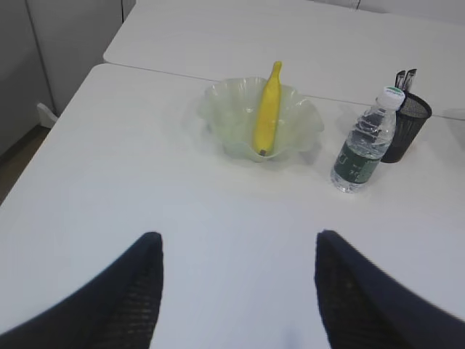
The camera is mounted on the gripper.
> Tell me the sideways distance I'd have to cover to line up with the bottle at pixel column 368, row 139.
Right 0.189 metres.
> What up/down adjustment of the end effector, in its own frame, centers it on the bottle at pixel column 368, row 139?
Down 0.081 metres.
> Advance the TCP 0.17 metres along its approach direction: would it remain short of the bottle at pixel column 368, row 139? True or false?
True.
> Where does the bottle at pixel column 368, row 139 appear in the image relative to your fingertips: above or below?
Above.
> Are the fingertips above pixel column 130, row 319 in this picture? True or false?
True.
